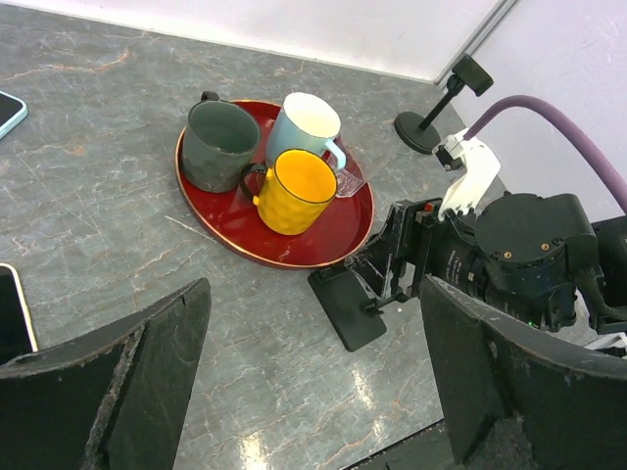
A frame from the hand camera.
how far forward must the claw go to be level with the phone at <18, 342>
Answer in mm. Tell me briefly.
61 millimeters or so.

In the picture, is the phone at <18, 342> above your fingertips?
No.

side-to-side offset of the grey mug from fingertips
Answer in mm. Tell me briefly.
Should be 126 millimeters left.

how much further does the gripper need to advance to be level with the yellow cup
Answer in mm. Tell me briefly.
Approx. 267 millimeters.

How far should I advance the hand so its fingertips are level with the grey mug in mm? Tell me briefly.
Roughly 353 millimeters ahead of the tips.

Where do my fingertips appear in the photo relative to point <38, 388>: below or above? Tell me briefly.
The fingertips appear above point <38, 388> in the photo.

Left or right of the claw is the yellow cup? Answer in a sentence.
Pretty sure it's left.

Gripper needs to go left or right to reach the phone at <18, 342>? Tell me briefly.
Left.

